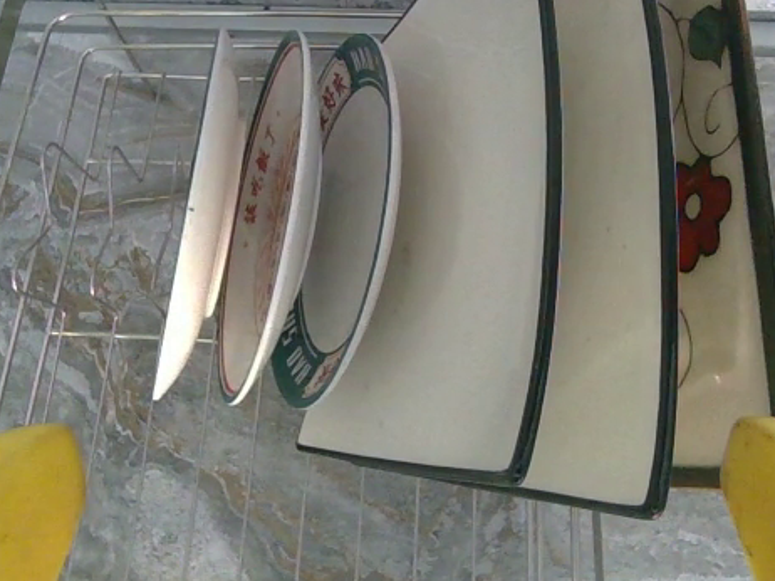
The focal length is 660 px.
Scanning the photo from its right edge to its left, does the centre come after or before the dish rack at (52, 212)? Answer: Before.
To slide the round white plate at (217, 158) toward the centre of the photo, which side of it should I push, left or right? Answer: Left.
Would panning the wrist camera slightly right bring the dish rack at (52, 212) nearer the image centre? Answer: No.
